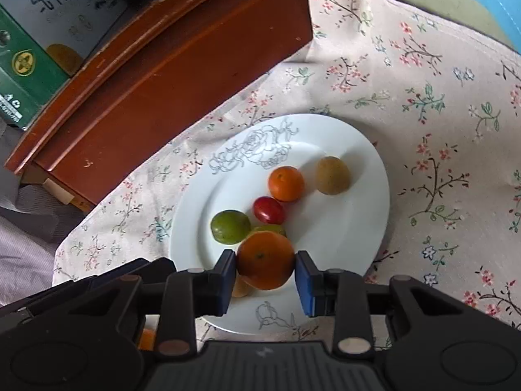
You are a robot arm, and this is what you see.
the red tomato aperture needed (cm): 2.6
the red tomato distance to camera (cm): 23.9
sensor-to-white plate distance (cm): 21.6
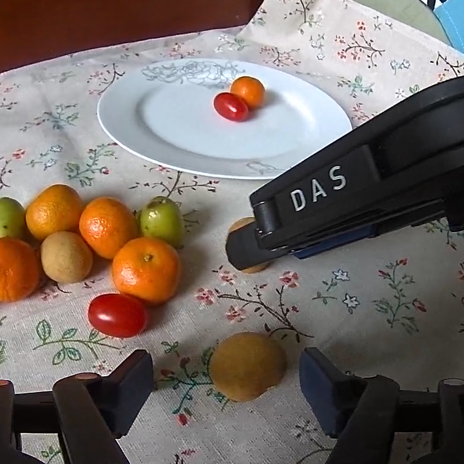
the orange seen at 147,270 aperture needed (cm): 3.2
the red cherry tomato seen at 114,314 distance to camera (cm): 17.0
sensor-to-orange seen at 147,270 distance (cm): 18.0
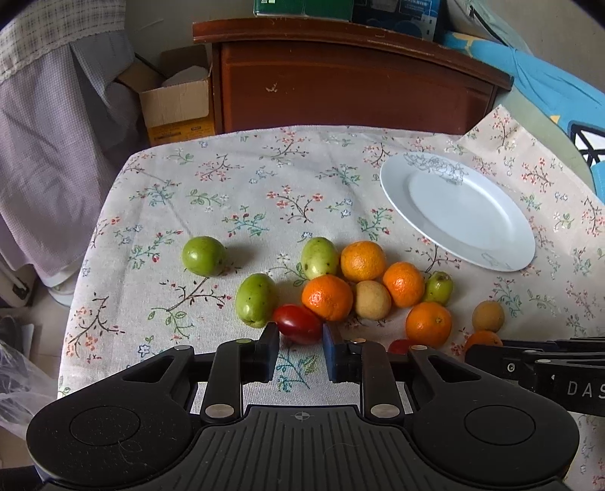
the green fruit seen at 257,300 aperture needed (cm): 2.5
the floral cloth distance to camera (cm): 27.5
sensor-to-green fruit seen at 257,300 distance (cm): 16.7
